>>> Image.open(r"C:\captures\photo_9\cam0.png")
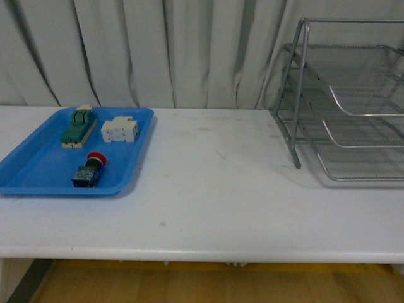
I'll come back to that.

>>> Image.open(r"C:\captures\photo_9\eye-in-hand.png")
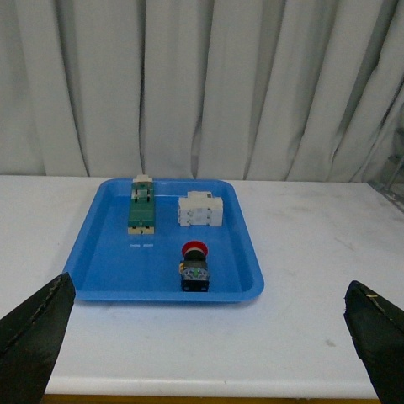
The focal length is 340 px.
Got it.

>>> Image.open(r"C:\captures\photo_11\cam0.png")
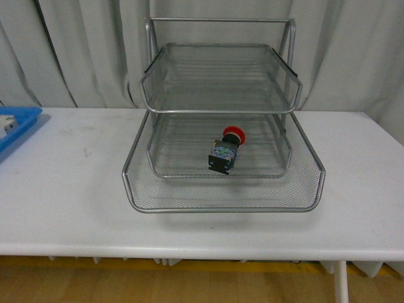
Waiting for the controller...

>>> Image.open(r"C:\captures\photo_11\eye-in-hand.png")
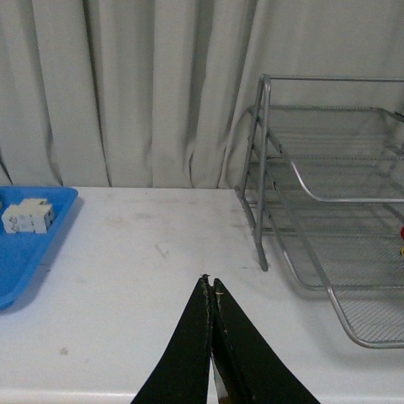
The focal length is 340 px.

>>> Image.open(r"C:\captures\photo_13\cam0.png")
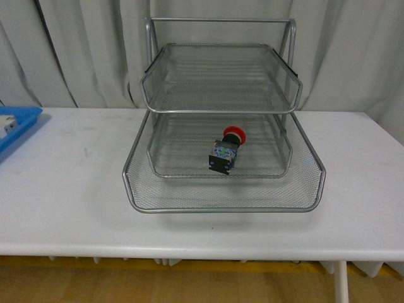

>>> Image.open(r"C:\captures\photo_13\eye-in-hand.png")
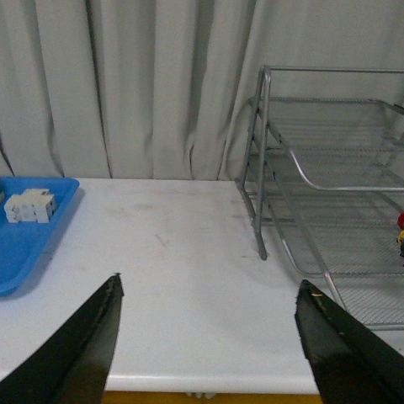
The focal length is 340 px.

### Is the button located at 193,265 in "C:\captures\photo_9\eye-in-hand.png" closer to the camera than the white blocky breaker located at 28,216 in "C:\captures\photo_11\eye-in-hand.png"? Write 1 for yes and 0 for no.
1

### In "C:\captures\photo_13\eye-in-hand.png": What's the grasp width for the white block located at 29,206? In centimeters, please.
8.6 cm.

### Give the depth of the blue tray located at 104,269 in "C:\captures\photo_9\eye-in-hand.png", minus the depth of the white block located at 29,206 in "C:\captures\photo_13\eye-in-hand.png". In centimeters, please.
-8.5 cm.

